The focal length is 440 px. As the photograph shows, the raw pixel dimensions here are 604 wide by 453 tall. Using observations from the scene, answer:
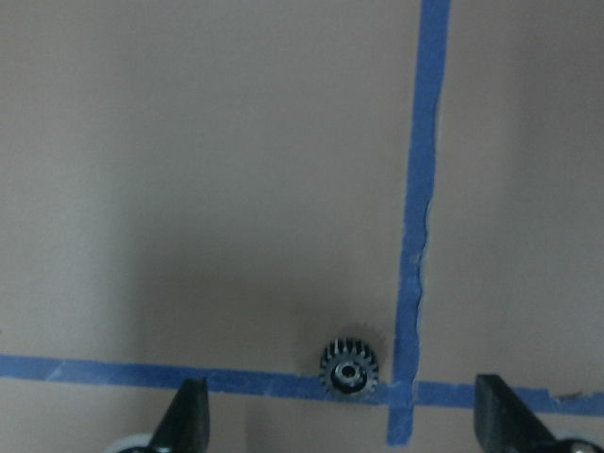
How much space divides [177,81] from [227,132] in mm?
26

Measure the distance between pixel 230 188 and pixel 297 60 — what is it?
0.05 metres

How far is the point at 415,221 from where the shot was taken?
161mm

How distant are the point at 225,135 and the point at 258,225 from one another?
0.116ft

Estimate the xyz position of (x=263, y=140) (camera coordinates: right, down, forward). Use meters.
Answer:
(-0.015, -0.032, 0.161)

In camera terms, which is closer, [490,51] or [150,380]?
[490,51]

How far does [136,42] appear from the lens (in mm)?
159

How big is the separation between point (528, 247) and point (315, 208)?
0.259 ft

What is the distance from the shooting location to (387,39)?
0.503 feet

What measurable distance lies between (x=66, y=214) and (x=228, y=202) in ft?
0.21

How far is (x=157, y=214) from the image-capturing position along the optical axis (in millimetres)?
167

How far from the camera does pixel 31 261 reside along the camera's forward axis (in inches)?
6.83

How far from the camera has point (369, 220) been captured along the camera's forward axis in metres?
0.16

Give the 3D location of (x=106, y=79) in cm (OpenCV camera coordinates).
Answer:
(-7.3, -5.5, 16.2)

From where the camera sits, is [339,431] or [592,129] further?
[339,431]

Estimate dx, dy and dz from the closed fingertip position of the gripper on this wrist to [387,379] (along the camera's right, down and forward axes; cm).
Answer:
(2.0, 0.1, 0.9)

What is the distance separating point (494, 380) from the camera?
0.14m

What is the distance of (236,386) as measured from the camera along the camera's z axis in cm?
17.4

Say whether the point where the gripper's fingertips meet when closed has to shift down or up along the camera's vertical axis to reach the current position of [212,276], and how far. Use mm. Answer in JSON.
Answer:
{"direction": "up", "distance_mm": 39}

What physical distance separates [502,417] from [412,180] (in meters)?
0.08

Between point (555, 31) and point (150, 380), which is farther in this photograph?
point (150, 380)

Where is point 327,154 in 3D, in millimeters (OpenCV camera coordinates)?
(8, -27, 160)

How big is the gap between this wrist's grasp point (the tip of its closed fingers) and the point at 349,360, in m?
0.01

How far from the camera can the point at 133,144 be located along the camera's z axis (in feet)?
0.54

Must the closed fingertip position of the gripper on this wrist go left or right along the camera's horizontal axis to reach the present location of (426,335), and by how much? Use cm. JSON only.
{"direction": "right", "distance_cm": 3.4}
